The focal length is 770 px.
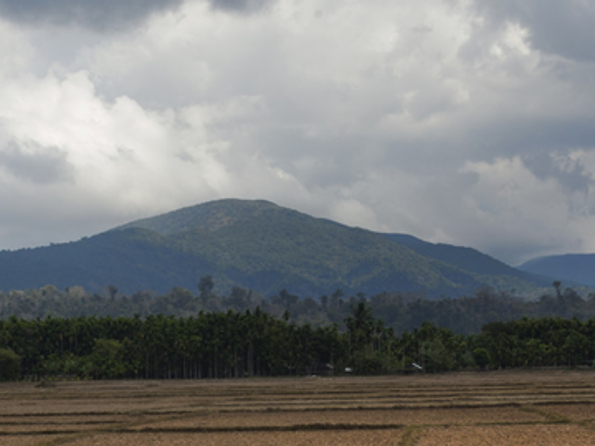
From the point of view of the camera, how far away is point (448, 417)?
42856 millimetres

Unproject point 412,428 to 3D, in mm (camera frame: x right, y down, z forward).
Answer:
(5448, 9857, 37003)

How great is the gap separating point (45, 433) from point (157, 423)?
6.93 meters

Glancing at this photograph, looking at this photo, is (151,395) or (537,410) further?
(151,395)

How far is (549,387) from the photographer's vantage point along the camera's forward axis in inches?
2808

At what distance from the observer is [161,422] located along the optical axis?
145 ft

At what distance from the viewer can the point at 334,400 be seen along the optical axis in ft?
193

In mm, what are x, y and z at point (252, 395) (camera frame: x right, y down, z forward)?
(-4138, 15642, 68871)

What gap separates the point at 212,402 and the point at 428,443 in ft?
107

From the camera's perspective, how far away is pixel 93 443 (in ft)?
111

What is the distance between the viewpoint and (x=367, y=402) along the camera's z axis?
56386 mm

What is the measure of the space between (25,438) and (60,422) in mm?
8695

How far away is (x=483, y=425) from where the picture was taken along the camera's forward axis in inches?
1485

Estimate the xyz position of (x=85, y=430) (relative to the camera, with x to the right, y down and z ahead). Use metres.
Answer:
(-11.27, 11.03, 39.76)

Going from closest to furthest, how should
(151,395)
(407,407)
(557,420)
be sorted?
(557,420), (407,407), (151,395)

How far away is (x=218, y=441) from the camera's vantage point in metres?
34.1

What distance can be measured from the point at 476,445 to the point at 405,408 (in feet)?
64.8

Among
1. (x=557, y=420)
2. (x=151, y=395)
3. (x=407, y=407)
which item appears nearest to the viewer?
(x=557, y=420)

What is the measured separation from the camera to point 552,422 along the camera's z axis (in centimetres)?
3853

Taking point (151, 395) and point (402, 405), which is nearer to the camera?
point (402, 405)

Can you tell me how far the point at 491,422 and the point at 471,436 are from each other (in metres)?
6.82

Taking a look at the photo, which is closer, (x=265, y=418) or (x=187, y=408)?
(x=265, y=418)

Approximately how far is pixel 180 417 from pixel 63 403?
19.3m
